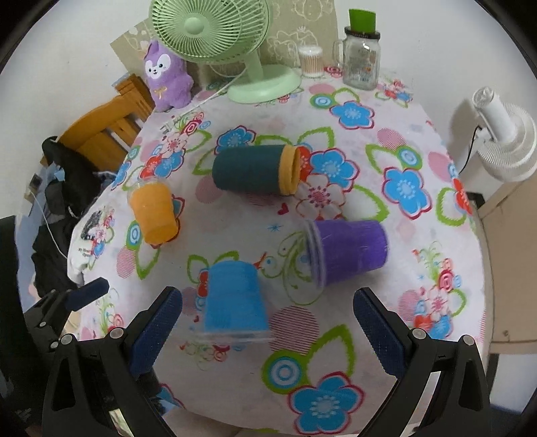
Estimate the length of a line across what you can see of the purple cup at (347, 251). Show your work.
Real size ≈ 5.4 cm
Opposite edges: (345, 220), (349, 279)
Size in pixels = sqrt((349 - 345)^2 + (279 - 220)^2) = 59 px
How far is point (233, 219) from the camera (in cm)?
28.0
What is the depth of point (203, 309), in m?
0.241
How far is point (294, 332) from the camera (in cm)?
20.9
